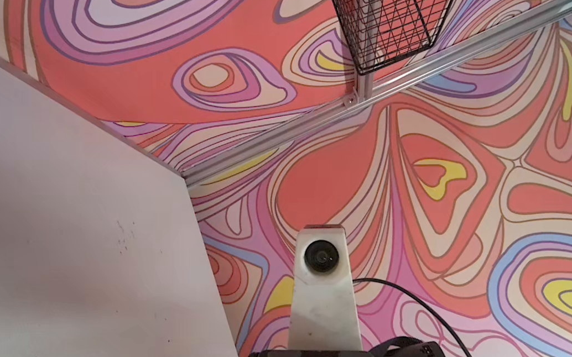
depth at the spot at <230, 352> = 702 mm
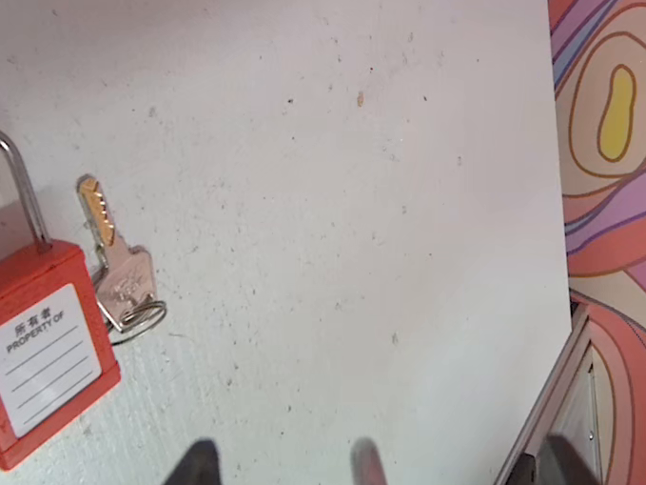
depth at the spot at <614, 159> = 637 mm
